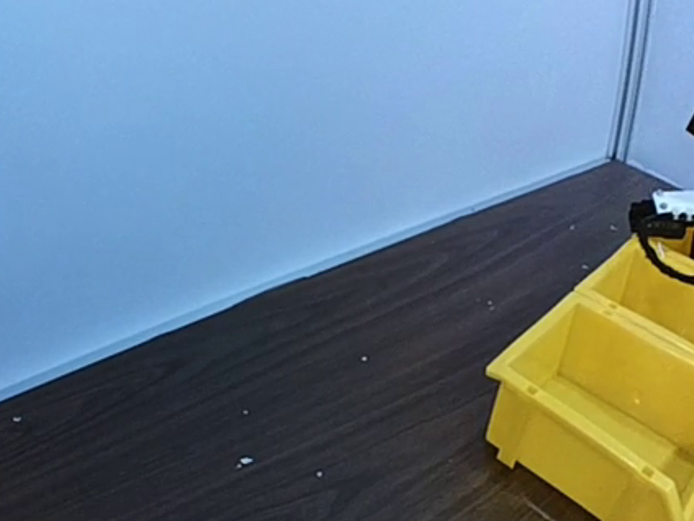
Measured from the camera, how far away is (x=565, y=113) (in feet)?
2.46

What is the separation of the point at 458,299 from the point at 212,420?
0.26m

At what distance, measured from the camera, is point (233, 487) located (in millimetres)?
355

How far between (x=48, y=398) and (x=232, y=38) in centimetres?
35.2

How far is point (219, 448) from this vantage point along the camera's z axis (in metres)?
0.38

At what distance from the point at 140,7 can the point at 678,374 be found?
491 millimetres

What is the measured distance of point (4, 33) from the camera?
1.100ft

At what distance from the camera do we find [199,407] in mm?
420

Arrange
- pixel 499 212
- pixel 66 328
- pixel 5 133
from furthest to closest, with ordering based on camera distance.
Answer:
pixel 499 212, pixel 66 328, pixel 5 133

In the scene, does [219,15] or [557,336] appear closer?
[557,336]

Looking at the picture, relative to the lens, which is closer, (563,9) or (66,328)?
(66,328)

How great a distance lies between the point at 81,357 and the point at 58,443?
109mm

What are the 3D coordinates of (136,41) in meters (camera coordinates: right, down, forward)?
(-0.167, -0.178, 0.400)

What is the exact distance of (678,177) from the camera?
79.6 centimetres

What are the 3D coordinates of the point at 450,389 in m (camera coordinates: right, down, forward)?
(0.083, 0.103, 0.430)

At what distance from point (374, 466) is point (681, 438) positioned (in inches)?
9.28

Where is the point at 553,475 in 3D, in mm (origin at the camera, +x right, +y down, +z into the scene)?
(141, 144, 337)

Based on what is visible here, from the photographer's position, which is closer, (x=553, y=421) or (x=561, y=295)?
(x=553, y=421)

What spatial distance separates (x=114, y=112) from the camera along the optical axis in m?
0.41

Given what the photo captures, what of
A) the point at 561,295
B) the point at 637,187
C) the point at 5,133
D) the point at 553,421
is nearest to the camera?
the point at 553,421

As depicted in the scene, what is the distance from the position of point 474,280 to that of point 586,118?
415mm

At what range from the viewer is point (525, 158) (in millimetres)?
741

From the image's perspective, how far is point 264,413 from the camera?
41.4cm
